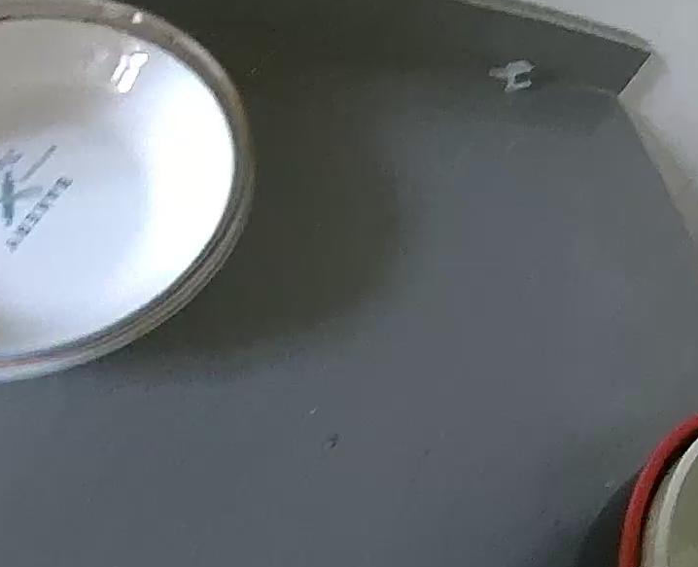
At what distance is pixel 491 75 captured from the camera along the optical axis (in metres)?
0.49

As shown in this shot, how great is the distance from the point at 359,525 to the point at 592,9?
0.40 m

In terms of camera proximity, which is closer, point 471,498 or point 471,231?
point 471,498

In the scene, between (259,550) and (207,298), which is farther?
(207,298)

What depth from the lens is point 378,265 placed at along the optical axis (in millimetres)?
360

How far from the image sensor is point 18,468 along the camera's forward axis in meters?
0.25

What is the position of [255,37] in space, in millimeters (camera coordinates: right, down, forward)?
(-58, -158, 437)

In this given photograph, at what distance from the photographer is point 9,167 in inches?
11.72

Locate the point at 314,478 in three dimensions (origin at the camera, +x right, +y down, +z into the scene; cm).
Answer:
(-1.4, 7.9, 28.7)

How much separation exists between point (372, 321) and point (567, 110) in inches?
10.24

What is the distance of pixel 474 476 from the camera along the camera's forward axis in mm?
309

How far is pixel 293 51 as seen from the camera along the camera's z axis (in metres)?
0.44

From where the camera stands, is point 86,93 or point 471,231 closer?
point 86,93

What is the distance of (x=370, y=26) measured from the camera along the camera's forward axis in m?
0.46

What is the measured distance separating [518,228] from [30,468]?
28.8 centimetres

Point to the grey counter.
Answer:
[264,470]

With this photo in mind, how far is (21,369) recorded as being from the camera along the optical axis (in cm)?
23.2

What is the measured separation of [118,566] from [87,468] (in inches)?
1.61
